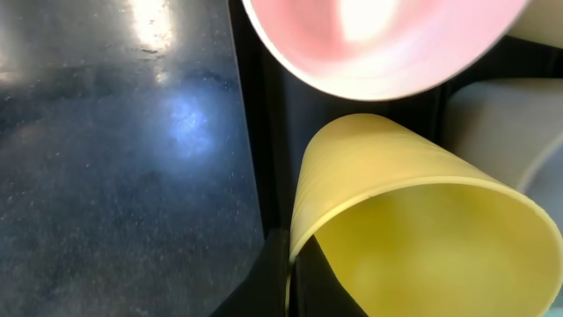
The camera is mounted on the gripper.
Question: Determine whether the grey cup at <502, 123> is located at a distance greater than 5 cm from the camera. Yes or no?
Answer: yes

Question: The pink cup at <377, 44> vs the point at <519, 139>, which is nearer the lens? Answer in a sentence.
Answer: Of the point at <519, 139> and the pink cup at <377, 44>, the one nearer the lens is the point at <519, 139>.

Question: Check which of the point at <121, 284> and the point at <110, 138> is farther from the camera. Answer in a sentence.
Answer: Between the point at <110, 138> and the point at <121, 284>, the one that lies farther from the camera is the point at <121, 284>.

